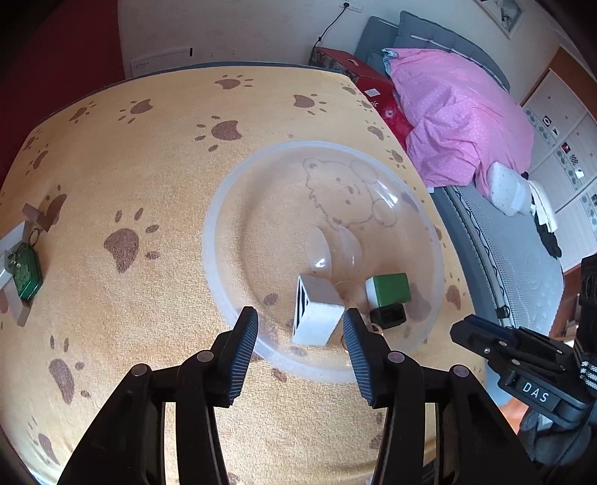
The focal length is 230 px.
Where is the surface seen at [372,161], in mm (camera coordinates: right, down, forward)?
(81, -102, 231)

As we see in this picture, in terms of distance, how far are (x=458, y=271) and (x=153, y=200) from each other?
0.367 metres

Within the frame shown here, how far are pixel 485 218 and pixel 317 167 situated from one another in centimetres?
108.6

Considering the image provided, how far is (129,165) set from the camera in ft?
0.645

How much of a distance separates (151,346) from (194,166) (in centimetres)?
18.1

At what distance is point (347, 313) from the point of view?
11.0 centimetres

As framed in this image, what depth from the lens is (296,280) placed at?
0.644 ft

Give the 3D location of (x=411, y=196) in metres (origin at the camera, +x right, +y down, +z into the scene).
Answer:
(0.125, -0.064, 0.229)

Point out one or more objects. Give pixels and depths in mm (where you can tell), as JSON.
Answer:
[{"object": "white block", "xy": [317, 313], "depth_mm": 162}, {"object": "clear bowl", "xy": [214, 257]}, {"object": "green block", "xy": [388, 289], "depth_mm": 192}, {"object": "small black block", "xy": [388, 315], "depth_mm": 180}, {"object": "green key tag", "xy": [26, 267]}, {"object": "desk", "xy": [149, 168], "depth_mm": 201}]

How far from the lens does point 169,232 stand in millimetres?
184

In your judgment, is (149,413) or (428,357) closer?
(149,413)

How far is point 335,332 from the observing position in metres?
0.187

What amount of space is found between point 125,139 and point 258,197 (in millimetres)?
207

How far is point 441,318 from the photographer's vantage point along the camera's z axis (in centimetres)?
21.8

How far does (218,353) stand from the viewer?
7.9 cm

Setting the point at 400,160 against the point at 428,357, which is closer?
the point at 428,357

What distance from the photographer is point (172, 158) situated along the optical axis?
0.212m
